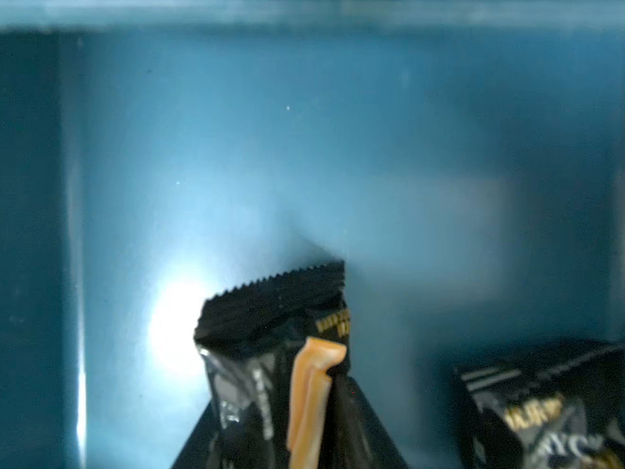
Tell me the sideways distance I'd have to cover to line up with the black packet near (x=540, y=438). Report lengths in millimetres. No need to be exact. 65 millimeters to the right
